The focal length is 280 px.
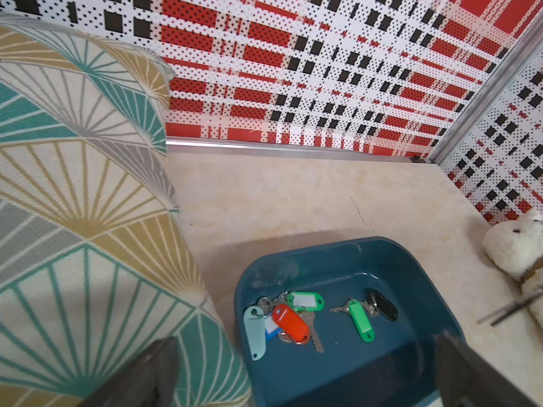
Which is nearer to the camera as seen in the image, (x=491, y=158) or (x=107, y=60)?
(x=107, y=60)

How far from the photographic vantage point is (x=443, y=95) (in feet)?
2.04

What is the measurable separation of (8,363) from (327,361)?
0.26 meters

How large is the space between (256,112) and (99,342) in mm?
446

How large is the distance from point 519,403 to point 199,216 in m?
0.36

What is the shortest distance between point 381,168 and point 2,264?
61.1 centimetres

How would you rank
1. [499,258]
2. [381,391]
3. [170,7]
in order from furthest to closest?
[499,258] > [170,7] > [381,391]

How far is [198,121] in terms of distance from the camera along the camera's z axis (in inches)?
20.19

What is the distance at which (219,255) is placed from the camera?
356mm

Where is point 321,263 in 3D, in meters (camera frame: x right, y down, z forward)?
(0.064, 0.069, 0.342)

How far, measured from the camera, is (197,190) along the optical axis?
1.359 ft

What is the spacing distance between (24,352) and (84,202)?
0.248 feet

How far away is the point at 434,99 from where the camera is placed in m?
0.62

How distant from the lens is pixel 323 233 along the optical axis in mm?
431

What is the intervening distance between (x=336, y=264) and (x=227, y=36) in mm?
347

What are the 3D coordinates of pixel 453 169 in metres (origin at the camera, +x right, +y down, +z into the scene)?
(0.525, -0.091, 0.743)

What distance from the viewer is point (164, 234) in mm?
219

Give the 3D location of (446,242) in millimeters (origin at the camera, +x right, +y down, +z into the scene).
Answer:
(343, 71, 507)

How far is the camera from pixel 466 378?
7.4 centimetres

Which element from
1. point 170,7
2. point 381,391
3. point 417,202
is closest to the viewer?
point 381,391

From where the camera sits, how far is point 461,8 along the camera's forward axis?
47.0cm

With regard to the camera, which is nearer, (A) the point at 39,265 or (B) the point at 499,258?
(A) the point at 39,265

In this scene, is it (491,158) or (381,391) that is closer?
(381,391)
